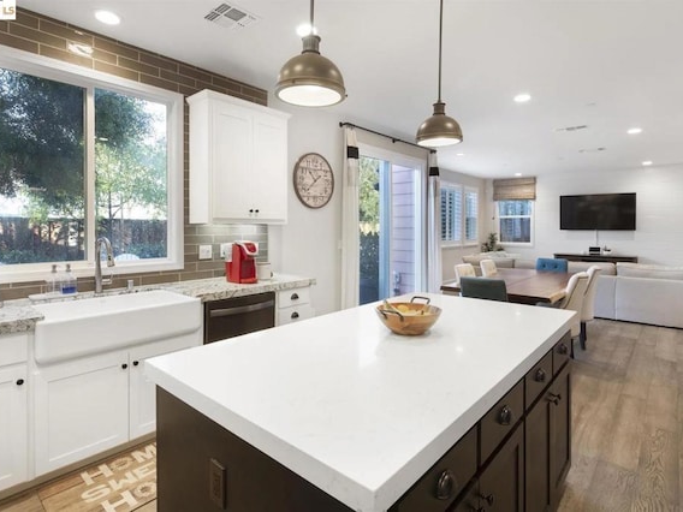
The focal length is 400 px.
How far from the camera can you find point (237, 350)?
1.40 metres

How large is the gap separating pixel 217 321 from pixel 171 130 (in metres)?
1.55

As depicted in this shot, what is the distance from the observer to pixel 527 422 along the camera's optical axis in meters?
1.43

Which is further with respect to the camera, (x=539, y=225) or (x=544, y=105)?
(x=539, y=225)

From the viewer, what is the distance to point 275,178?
3.40 metres

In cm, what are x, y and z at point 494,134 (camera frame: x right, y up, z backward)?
(206, 164, -546)

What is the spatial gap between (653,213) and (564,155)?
295cm

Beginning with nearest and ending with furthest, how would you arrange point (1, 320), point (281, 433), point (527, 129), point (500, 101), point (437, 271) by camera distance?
point (281, 433), point (1, 320), point (500, 101), point (527, 129), point (437, 271)

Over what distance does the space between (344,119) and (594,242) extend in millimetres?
7275

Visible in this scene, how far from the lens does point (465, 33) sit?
8.87 feet

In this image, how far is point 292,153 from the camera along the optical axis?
397cm

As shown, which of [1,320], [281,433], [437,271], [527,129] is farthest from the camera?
[437,271]

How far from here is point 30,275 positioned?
7.71ft

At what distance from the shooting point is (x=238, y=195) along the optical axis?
3.12 m

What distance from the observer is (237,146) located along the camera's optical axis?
122 inches

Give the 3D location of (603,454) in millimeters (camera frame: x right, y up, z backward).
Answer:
(1586, -1210, -2483)

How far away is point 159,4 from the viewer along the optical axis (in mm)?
2305

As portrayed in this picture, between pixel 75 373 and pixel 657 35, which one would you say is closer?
pixel 75 373

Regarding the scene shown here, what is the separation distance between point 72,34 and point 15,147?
2.66 feet

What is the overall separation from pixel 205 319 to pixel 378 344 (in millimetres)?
1530

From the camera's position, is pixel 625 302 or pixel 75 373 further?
pixel 625 302

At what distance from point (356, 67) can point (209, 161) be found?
4.67 ft

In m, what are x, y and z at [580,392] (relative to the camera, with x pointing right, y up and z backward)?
(2.00, -1.15, -3.43)
